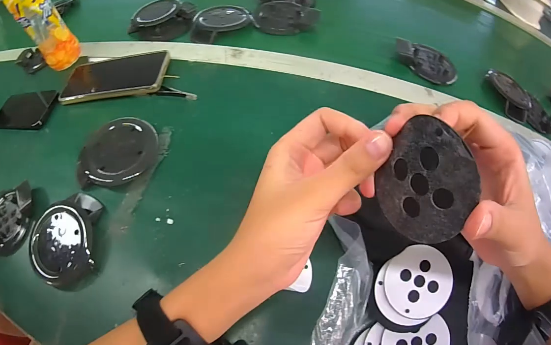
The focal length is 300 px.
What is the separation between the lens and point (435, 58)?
406 mm

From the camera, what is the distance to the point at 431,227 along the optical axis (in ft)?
0.439

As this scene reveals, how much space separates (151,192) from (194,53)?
212mm

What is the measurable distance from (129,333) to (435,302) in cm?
24.0

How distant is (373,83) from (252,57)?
6.38 inches

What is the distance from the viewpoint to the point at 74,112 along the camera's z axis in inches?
13.83

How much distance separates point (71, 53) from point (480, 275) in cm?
59.7

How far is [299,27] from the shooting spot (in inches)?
16.74

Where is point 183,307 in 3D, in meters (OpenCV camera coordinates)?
(-0.053, 0.082, 0.163)

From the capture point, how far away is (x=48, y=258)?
235 millimetres

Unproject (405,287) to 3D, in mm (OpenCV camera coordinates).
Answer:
(111, 93, 223)

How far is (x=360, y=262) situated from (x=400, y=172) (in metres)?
0.118

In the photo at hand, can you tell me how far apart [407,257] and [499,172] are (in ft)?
0.386

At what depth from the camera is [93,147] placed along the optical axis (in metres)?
0.295

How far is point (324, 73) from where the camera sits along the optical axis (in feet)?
1.209

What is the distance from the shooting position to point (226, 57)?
0.384 metres

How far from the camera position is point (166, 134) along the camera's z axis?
1.057ft

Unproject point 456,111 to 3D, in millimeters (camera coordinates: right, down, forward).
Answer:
(91, -31, 130)
